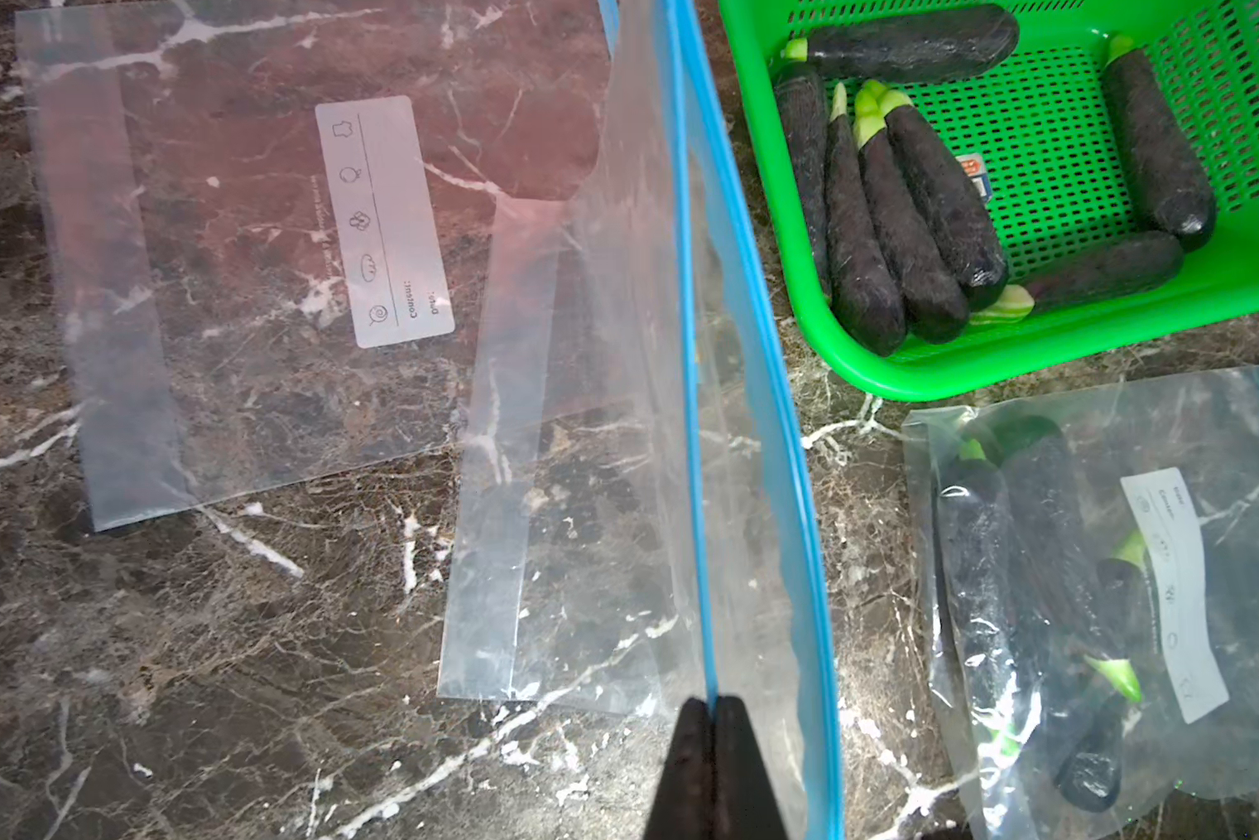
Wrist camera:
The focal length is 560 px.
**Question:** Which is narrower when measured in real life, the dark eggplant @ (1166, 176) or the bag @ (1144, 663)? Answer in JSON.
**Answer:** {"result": "dark eggplant"}

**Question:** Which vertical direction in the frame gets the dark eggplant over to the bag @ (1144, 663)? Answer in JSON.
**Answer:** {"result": "down"}

